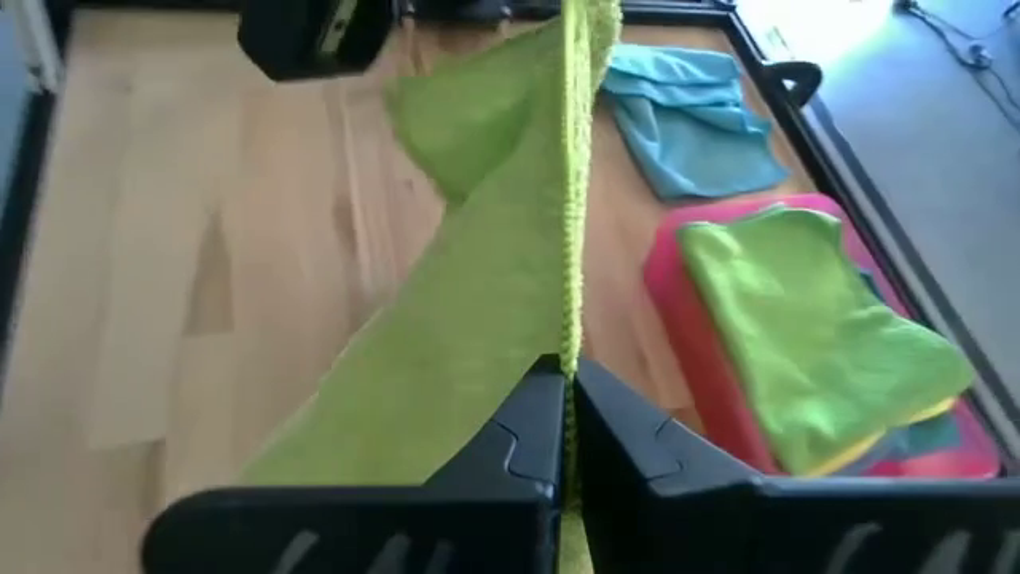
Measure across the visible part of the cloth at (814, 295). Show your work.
True span ≈ 18.7 cm
Opposite edges: (772, 210), (883, 432)
Span in the image = √((883 − 772)² + (432 − 210)²) = 248 px
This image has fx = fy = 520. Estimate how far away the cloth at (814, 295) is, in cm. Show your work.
Distance = focal length × true span ÷ span in the image = 520 × 18.7 ÷ 248 = 39.2 cm
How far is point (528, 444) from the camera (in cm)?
6.7
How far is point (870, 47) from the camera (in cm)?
233.0
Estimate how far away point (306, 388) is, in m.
0.366
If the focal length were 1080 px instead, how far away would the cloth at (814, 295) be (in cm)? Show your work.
Distance = focal length × true span ÷ span in the image = 1080 × 18.7 ÷ 248 = 81.4 cm
